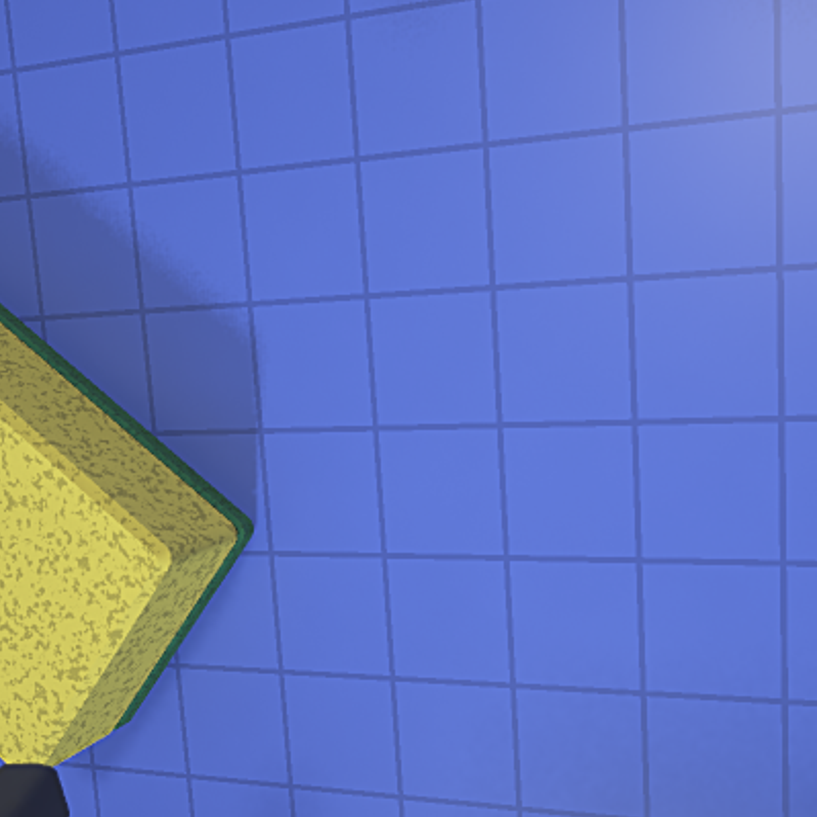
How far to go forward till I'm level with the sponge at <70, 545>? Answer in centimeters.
About 7.7 centimeters, forward only.
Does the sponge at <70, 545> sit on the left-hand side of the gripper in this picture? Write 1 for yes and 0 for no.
1
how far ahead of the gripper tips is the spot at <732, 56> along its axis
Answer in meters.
0.102 meters along the approach axis.
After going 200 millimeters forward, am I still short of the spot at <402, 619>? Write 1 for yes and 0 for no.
0
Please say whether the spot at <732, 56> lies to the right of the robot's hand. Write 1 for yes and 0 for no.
1
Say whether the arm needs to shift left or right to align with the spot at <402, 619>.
Left!
